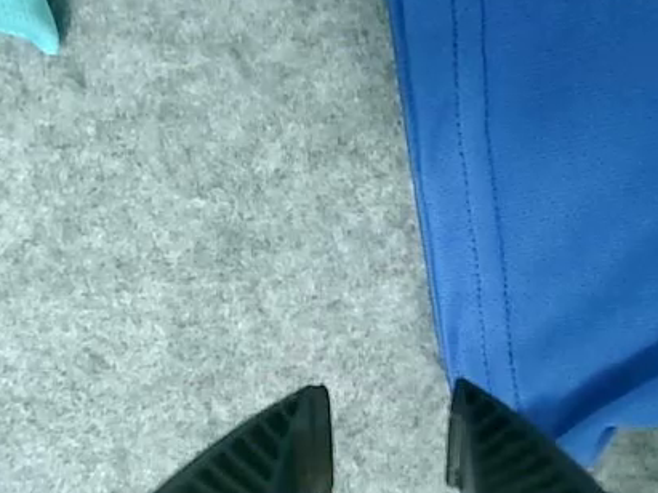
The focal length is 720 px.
Input: Need depth of pixel (253, 192) from the camera. Round it.
Output: Close to 7 inches.
Input: For this image, determine the depth of the stitched hem at pixel (465, 223). Round it.
Output: Maybe 7 inches.
Input: Give an estimate of the distance between the stitched hem at pixel (465, 223) and pixel (173, 327). Round it.
Output: About 3 inches.
Input: How far off is pixel (173, 327) from whoever took this picture? Round it.
Output: I'd estimate 8 inches.
Input: What's the distance from my viewpoint to pixel (304, 285)? Round it.
Output: Pixel (304, 285) sits about 8 inches away.
Input: For the log: distance between pixel (248, 268) and pixel (248, 472)? Round it.
Output: The distance is about 4 inches.
Input: By what amount is pixel (248, 268) deeper than pixel (248, 472)? Round it.
Output: My estimate is 4 inches.
